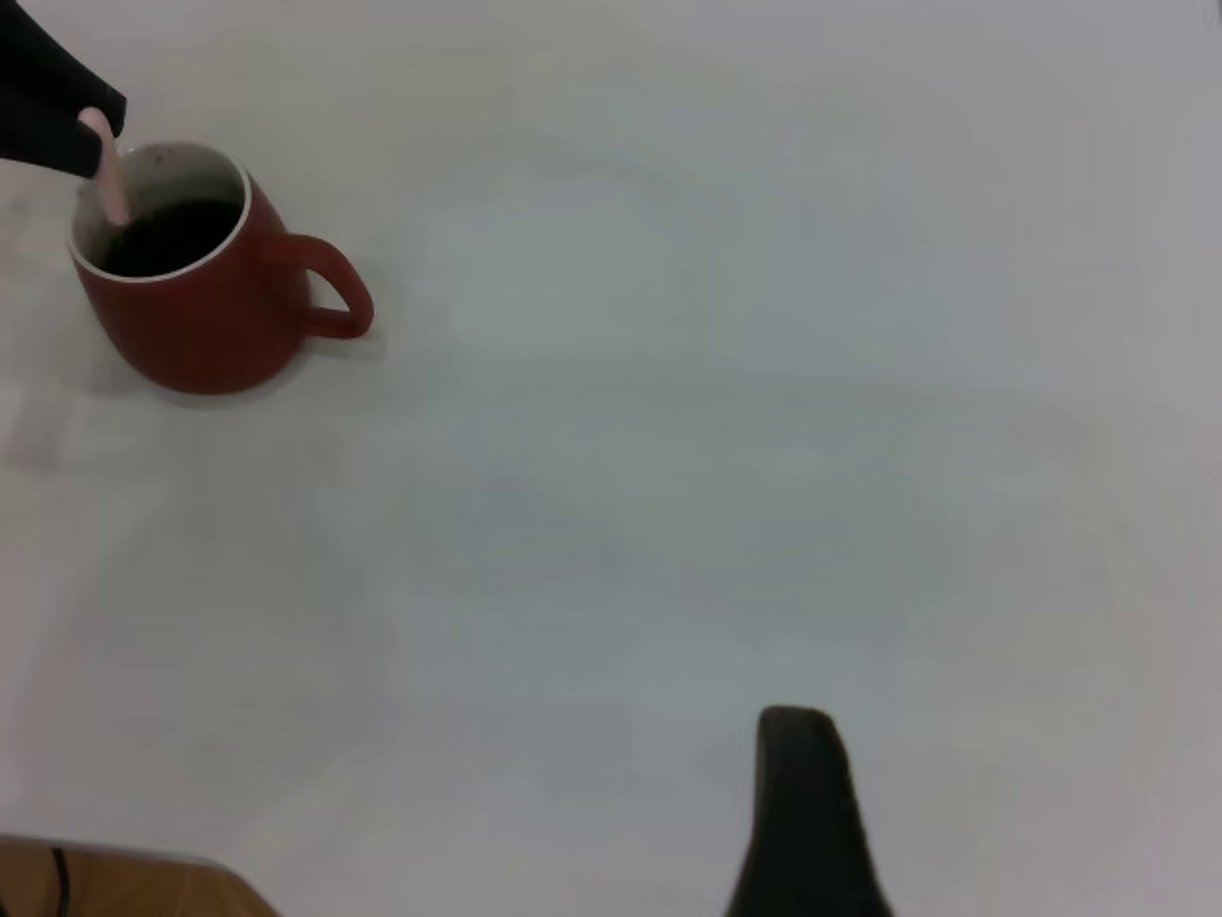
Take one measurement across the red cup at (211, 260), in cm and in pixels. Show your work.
True size ≈ 9.1 cm
Opposite edges: (98, 318), (284, 224)
Size in the image = √((284 − 98)² + (318 − 224)²) = 208 px
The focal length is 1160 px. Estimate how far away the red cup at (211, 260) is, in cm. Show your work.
Depth = focal length × true size / size in the image = 1160 × 9.1 / 208 = 50.8 cm
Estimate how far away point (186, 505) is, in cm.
53.9
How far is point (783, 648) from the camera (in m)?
0.502
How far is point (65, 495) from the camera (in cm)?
54.2
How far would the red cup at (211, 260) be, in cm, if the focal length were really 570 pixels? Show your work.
Depth = focal length × true size / size in the image = 570 × 9.1 / 208 = 24.9 cm
